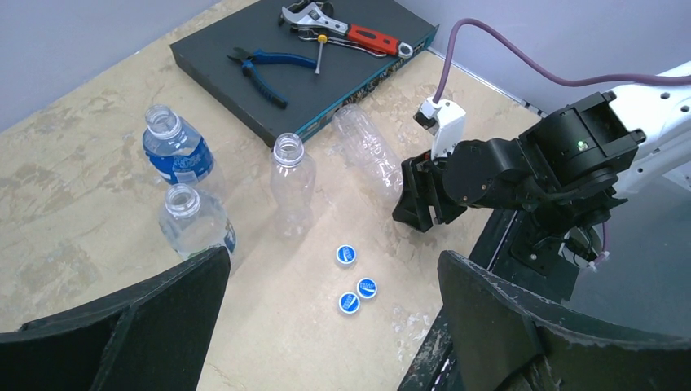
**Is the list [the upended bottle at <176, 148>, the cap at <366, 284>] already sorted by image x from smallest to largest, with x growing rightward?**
yes

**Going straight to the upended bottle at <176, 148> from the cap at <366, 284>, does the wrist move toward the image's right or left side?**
left

